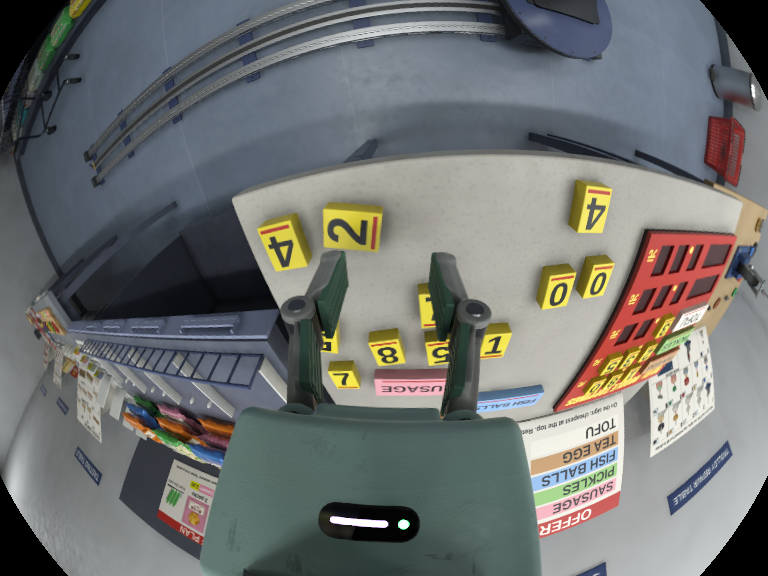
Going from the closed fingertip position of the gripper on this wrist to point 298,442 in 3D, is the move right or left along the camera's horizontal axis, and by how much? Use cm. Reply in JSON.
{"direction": "left", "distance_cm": 2.1}

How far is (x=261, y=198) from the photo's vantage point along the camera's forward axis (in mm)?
173

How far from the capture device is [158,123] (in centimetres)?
69.5

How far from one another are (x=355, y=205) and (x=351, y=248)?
31mm

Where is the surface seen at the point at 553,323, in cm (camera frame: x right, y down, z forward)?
(18.9, 4.0, 24.3)

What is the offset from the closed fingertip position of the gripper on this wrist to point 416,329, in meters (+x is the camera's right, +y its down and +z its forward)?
(0.030, 0.044, 0.116)

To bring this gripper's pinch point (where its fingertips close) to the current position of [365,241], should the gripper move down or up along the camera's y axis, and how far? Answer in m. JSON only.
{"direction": "up", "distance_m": 0.030}

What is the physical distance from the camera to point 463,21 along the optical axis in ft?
1.675

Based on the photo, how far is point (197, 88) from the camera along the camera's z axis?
0.659m

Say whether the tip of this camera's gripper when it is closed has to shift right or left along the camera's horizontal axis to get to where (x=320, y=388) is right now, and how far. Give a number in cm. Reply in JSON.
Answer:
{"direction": "left", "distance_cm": 2.6}

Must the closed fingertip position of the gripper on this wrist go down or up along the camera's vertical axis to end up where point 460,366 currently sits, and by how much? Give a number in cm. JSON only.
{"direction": "down", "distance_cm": 2.8}

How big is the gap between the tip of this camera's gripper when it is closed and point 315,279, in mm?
38

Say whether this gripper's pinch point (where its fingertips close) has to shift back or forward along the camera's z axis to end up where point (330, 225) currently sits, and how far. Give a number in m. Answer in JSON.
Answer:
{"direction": "forward", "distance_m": 0.034}

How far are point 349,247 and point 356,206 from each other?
0.029 metres

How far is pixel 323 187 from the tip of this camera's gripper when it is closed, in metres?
0.088

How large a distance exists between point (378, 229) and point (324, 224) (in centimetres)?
3.7

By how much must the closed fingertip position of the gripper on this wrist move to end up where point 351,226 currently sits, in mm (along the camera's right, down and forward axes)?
(-24, -39, 34)

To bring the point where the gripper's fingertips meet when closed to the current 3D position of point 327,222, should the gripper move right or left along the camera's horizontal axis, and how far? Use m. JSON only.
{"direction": "left", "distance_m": 0.040}

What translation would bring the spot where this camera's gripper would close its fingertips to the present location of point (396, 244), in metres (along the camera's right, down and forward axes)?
(0.008, -0.031, 0.059)

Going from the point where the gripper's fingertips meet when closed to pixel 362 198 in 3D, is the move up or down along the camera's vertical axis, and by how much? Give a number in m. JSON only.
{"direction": "up", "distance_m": 0.060}
